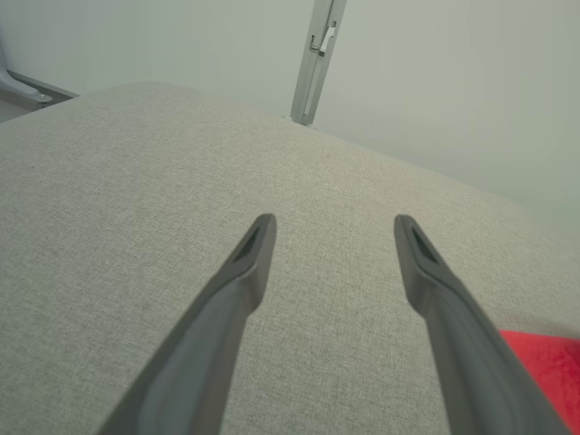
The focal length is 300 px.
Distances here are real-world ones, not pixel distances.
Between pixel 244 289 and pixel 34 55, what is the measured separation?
46.54 inches

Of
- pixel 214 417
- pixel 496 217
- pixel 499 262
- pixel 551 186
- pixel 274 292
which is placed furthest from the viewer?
pixel 551 186

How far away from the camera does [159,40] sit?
29.23 inches

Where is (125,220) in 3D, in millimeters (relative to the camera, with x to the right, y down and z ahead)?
(-130, 2, 249)

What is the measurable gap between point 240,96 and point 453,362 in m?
0.792

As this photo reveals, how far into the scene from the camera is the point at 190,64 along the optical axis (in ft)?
2.471

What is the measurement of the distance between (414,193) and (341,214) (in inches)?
5.06

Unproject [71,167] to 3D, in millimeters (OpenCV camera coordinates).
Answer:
(-199, -46, 285)

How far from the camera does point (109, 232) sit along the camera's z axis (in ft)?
0.789

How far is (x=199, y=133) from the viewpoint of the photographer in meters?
0.366

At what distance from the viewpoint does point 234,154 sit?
342 mm

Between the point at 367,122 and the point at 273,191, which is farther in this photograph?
the point at 367,122

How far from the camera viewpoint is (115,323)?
0.198m

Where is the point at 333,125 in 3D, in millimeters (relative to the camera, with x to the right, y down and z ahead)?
(113, -236, 740)

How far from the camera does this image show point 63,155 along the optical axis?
0.296 metres

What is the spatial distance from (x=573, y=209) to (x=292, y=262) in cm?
81.0

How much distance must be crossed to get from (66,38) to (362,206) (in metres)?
0.971

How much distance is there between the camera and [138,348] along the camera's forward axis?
190 mm

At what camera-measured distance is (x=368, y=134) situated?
721 millimetres

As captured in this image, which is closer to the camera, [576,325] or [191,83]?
[576,325]

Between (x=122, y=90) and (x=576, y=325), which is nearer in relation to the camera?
(x=576, y=325)

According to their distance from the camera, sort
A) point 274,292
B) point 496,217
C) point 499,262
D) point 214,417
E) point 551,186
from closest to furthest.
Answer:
point 214,417 < point 274,292 < point 499,262 < point 496,217 < point 551,186
